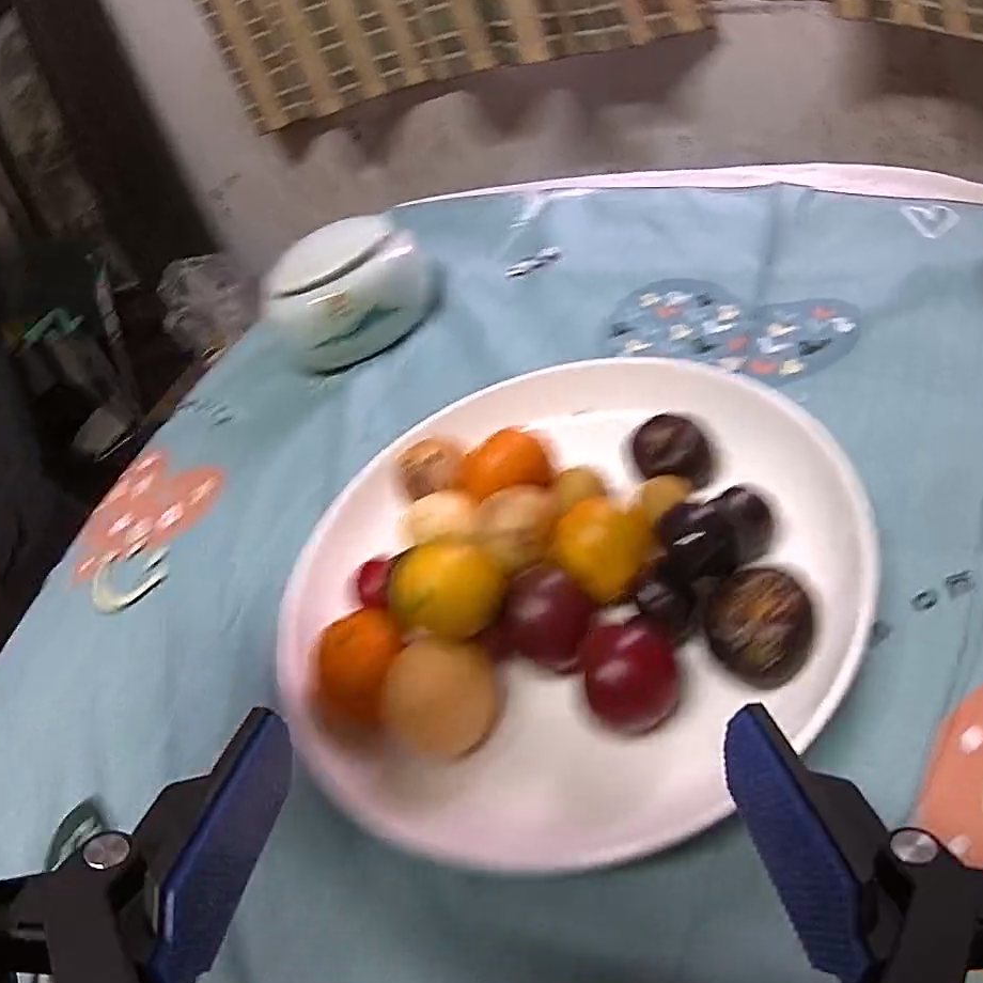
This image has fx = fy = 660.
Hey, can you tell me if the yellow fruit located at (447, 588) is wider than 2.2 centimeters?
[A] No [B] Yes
B
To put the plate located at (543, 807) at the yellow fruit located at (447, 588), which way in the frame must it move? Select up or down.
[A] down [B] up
B
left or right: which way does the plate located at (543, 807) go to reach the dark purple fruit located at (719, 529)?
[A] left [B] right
B
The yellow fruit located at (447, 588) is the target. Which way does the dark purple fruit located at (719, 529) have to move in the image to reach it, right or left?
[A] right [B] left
B
